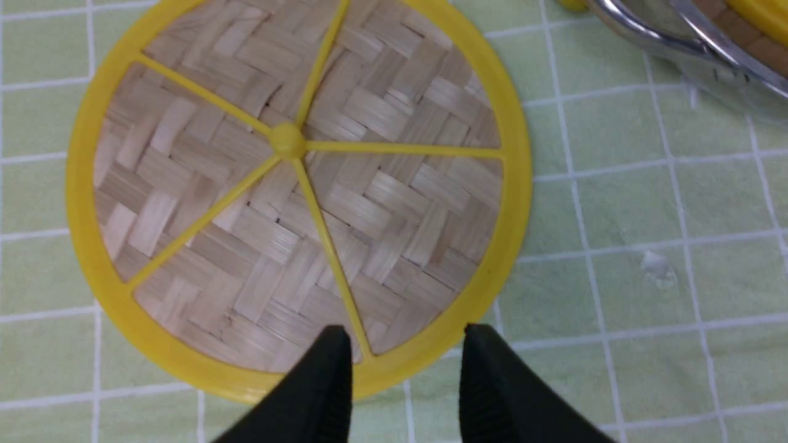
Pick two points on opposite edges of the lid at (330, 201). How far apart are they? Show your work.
True span ≈ 21.1 cm
Endpoints: (66, 201), (531, 201)
Apparent span = 531 - 66 = 465 px
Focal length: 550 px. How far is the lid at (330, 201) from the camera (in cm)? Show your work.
Distance = focal length * true span / apparent span = 550 * 21.1 / 465 = 25.0 cm
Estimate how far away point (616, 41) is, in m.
0.28
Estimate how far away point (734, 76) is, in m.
0.22
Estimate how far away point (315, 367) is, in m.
0.09
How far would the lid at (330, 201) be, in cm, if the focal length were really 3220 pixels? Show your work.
Distance = focal length * true span / apparent span = 3220 * 21.1 / 465 = 146.1 cm
